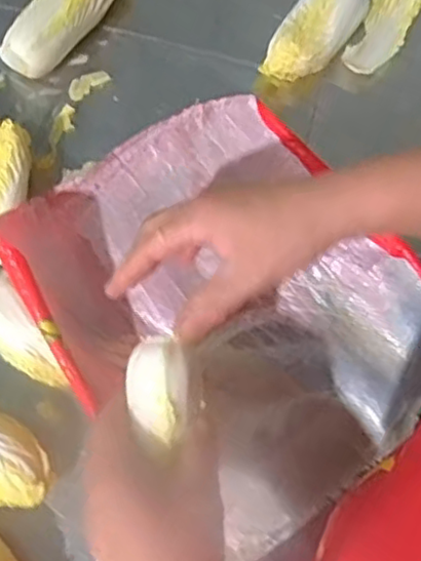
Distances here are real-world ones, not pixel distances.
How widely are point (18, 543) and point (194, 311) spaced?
0.725ft

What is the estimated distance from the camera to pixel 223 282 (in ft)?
1.286

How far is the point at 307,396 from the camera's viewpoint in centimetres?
51.1

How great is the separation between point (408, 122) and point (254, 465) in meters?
0.297

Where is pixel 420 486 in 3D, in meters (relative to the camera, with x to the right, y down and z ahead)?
(0.072, 0.071, 0.244)

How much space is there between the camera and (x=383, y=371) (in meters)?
0.516

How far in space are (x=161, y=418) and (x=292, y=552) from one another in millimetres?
174

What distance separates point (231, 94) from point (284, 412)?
0.838ft

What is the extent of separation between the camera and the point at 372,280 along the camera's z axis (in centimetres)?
51.5

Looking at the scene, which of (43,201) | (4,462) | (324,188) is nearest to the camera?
(324,188)

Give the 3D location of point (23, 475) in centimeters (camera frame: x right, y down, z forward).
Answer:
(-12.2, 12.7, 44.0)

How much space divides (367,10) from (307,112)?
0.098 meters

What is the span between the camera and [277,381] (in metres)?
0.513

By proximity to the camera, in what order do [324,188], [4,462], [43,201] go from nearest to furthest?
[324,188] < [4,462] < [43,201]

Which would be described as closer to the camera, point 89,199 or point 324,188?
point 324,188

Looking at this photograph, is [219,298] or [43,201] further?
[43,201]

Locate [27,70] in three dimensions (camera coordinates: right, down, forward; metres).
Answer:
(-0.145, -0.166, 0.530)

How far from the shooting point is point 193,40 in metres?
0.600

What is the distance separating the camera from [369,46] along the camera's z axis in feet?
1.889

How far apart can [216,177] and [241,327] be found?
126mm

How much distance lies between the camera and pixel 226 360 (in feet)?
1.676

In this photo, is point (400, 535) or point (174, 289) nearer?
point (400, 535)

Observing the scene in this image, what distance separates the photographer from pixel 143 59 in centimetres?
56.9
